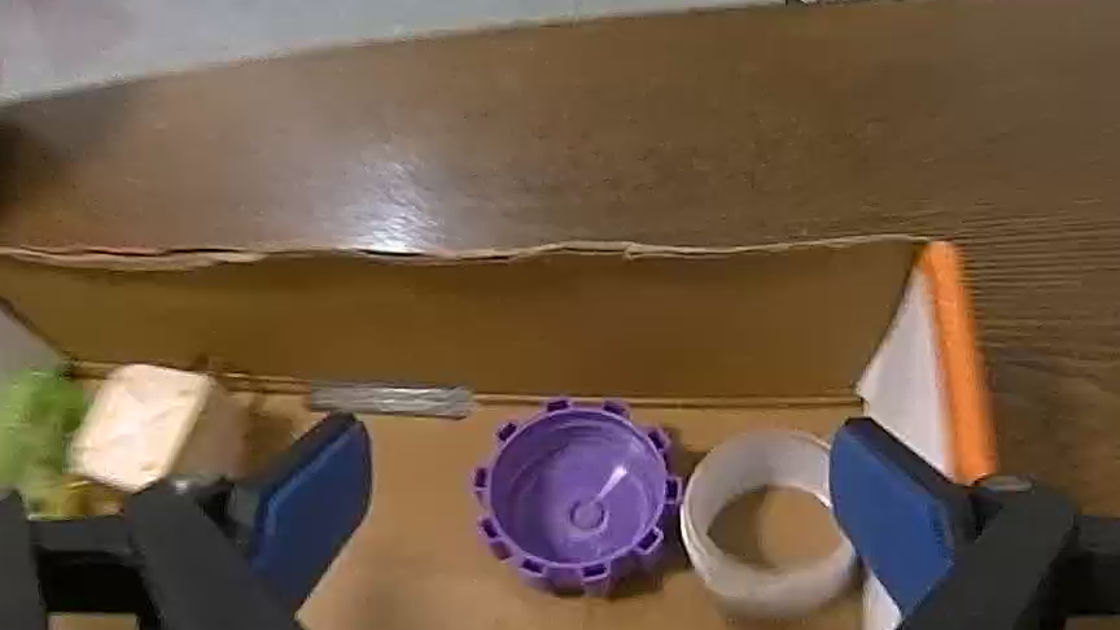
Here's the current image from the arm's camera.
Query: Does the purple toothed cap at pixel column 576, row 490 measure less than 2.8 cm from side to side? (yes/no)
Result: no
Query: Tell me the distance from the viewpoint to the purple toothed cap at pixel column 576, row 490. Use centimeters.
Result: 24.3 cm
